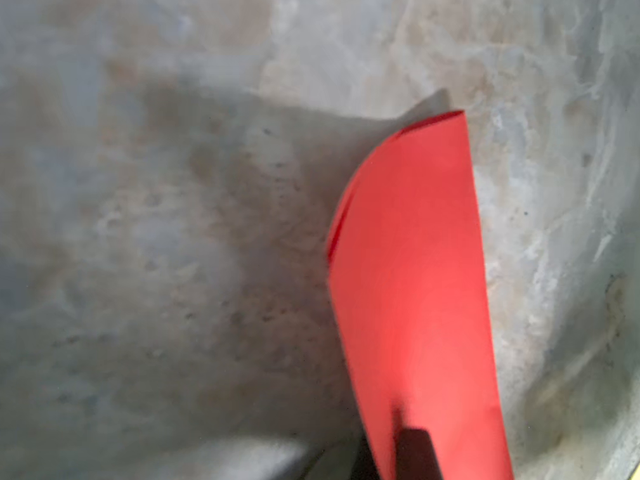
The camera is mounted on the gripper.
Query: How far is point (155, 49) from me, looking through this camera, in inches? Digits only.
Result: 2.6
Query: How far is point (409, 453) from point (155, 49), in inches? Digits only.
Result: 3.1
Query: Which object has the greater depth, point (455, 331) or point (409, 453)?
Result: point (455, 331)
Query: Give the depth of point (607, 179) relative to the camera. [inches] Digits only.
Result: 5.0
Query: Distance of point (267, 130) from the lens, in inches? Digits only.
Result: 2.9
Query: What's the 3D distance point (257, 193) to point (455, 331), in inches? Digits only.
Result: 2.4
